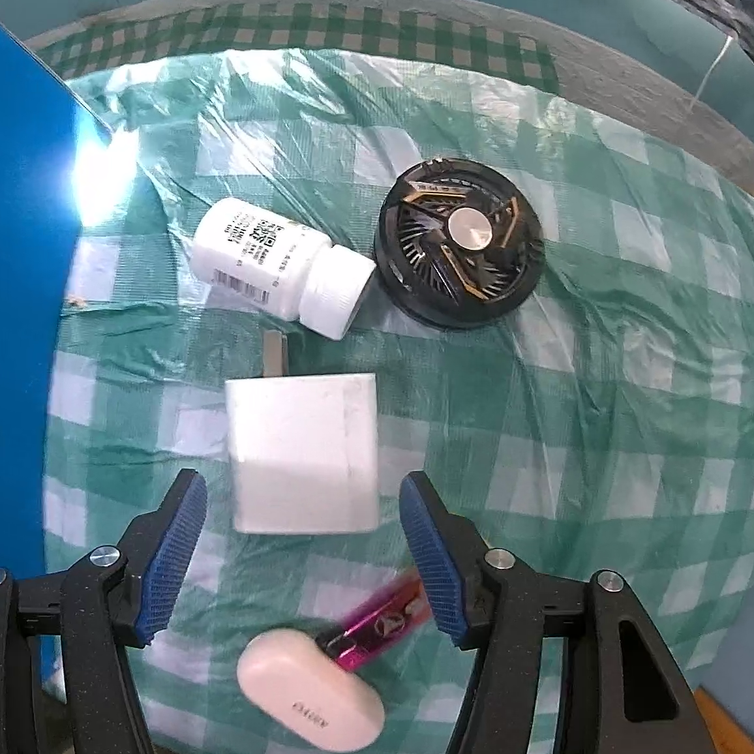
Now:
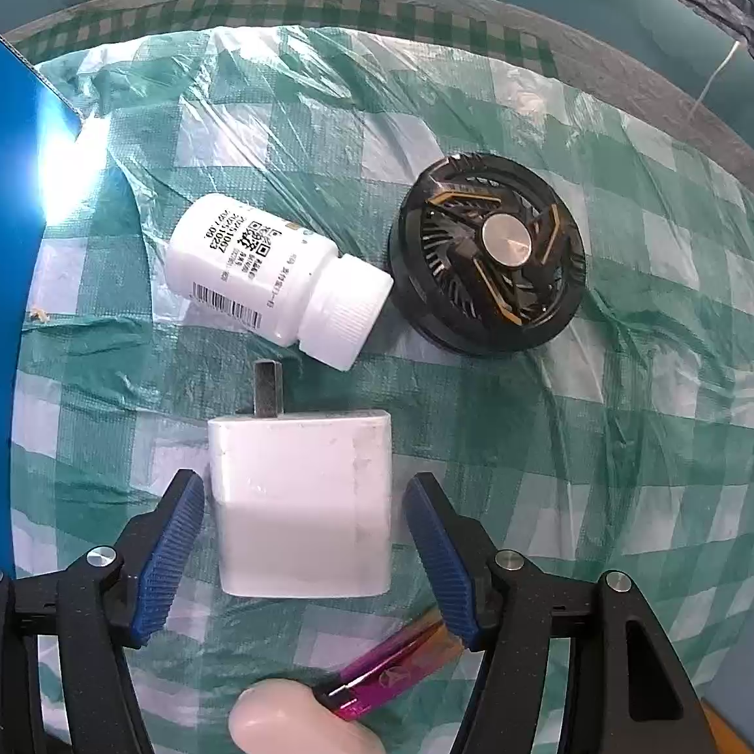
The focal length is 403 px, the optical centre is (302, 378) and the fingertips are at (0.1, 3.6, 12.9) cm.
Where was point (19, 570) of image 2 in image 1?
[48, 537]
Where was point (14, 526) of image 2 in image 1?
[46, 492]
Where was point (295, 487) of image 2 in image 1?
[296, 437]
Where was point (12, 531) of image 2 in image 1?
[44, 497]
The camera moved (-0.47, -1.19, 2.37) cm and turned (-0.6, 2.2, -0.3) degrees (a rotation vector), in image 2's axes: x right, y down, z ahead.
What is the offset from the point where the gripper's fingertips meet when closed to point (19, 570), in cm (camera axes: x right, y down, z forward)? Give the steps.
In image 1: (48, 537)
Lens distortion: too large to triangulate
Estimated depth ≈ 13.5 cm
Right of the camera ≈ -13.0 cm
Down from the camera ≈ 8.8 cm
From the fingertips = (right, down, depth) - fingertips = (-13.0, 8.8, 13.5) - (0.1, 3.6, 12.9) = (-13.1, 5.2, 0.6) cm
Would the fingertips close on that exact spot? no
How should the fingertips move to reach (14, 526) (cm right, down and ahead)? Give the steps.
In image 1: (46, 492)
Lens distortion: too large to triangulate
Estimated depth ≈ 13.4 cm
Right of the camera ≈ -12.6 cm
Down from the camera ≈ 6.5 cm
From the fingertips = (right, down, depth) - fingertips = (-12.6, 6.5, 13.4) - (0.1, 3.6, 12.9) = (-12.7, 2.9, 0.5) cm
Would the fingertips close on that exact spot? no
